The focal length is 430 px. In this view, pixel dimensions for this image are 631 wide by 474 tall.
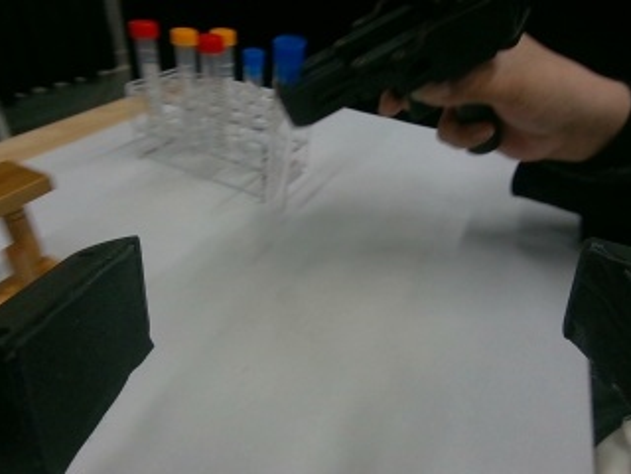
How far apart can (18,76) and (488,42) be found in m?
2.46

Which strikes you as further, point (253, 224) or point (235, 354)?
point (253, 224)

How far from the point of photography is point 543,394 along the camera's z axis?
247mm

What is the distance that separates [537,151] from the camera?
281 millimetres

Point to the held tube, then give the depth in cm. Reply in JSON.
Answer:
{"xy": [288, 62], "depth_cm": 22.5}

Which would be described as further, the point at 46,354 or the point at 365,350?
the point at 365,350

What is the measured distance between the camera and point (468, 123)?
273mm

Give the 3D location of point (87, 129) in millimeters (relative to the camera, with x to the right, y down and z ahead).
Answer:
(-280, -132, 525)

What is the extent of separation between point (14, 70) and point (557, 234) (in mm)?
2440

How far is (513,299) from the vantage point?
31.1 cm

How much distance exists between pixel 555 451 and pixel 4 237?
38.5cm

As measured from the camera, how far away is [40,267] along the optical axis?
25.9 cm

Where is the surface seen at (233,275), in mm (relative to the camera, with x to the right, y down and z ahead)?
(-58, 27, 306)

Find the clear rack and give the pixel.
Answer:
[211, 125]

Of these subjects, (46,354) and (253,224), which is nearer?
(46,354)

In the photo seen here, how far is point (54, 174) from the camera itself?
396 millimetres

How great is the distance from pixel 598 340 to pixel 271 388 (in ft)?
0.61

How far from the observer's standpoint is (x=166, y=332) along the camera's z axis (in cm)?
26.0

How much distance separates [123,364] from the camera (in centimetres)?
7.9
